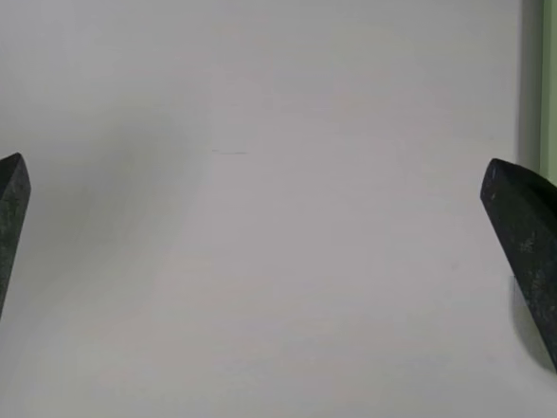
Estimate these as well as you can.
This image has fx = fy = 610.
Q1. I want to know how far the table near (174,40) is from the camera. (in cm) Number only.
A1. 30.5

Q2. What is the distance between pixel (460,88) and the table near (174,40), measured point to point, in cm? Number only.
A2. 14.6

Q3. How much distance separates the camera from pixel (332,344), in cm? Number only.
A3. 28.6

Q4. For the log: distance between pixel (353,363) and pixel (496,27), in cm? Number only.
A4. 18.7

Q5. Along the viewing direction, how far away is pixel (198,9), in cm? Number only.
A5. 30.9

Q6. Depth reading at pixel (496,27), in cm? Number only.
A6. 32.6

